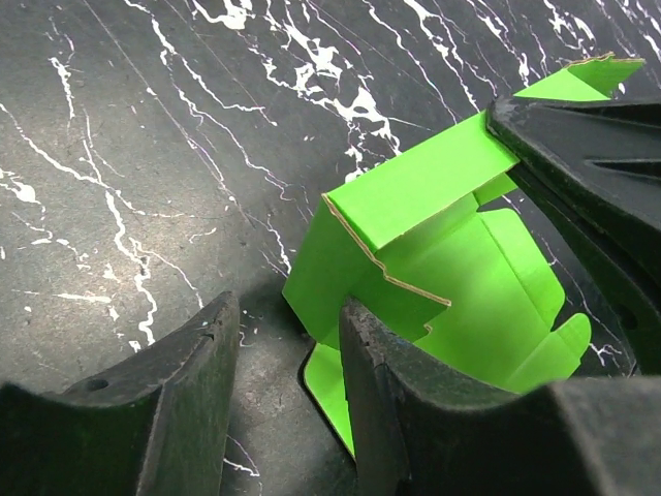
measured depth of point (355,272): 14.2 cm
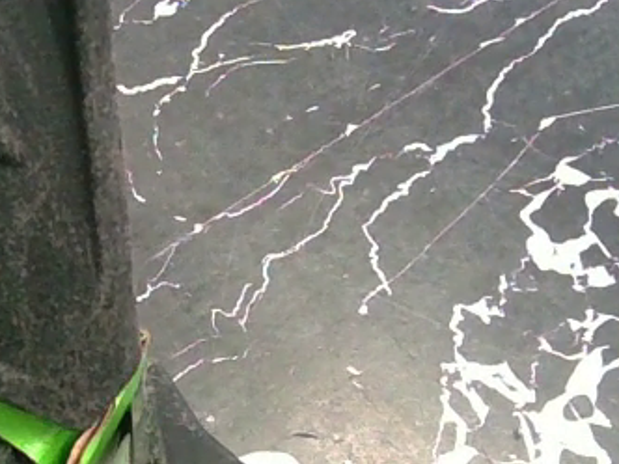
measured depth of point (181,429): 10.3 cm
